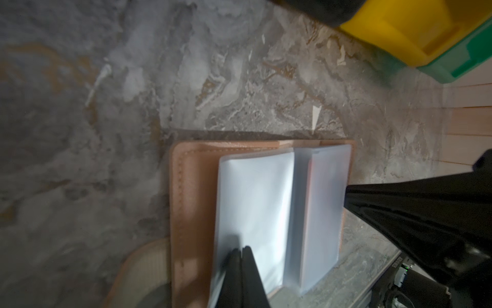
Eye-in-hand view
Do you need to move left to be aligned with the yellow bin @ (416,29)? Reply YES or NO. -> NO
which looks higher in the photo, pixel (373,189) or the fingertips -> pixel (373,189)
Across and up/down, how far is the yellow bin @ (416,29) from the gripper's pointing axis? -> 4.0 inches to the right, then 4.1 inches up
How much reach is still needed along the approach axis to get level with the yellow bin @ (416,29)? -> 2.4 inches
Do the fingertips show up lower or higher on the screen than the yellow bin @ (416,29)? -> lower
